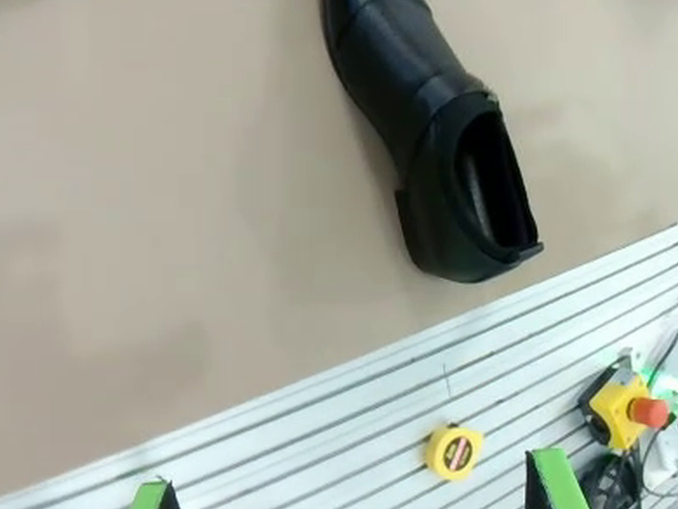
How distant is the shoe at column 428, row 106 from the slatted panel at column 360, row 447?
[a] 0.371 m
[b] 0.177 m
[c] 0.776 m
Answer: a
How much more depth does the slatted panel at column 360, row 447 have than the shoe at column 428, row 106?
[a] 0.723 m
[b] 0.407 m
[c] 0.229 m
Answer: c
The point at column 2, row 414 vs the point at column 320, row 473, which is nearer the lens?
[a] the point at column 2, row 414
[b] the point at column 320, row 473
Answer: a
Is the point at column 581, row 426 nearer than 0.34 m to the camera or not?
[a] Yes
[b] No
Answer: b
What distance is the point at column 2, row 372 from the camera at?
[a] 0.347 m
[b] 0.681 m
Answer: a
